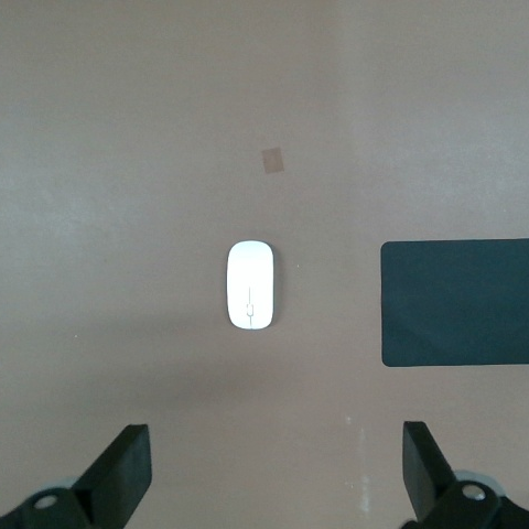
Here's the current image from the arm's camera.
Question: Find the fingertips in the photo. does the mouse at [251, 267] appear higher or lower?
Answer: Higher.

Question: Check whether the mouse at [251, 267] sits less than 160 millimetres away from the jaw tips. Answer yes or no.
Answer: No.

